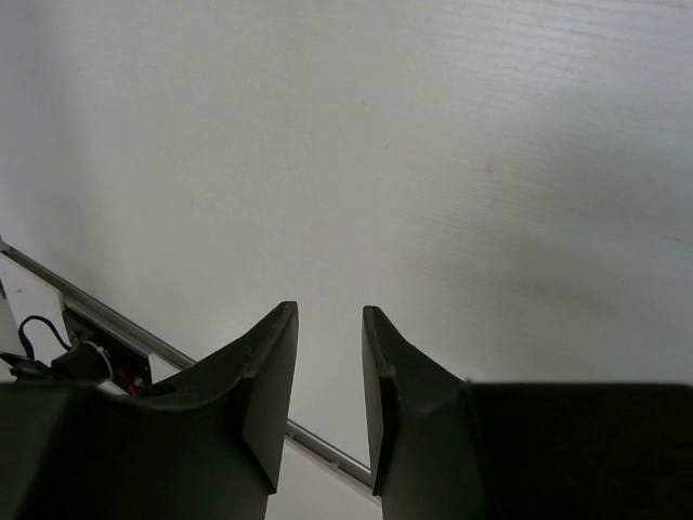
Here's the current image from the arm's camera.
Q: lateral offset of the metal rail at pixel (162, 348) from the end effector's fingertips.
Left: 22.6 centimeters

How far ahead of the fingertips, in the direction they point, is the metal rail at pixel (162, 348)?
17.2 centimeters

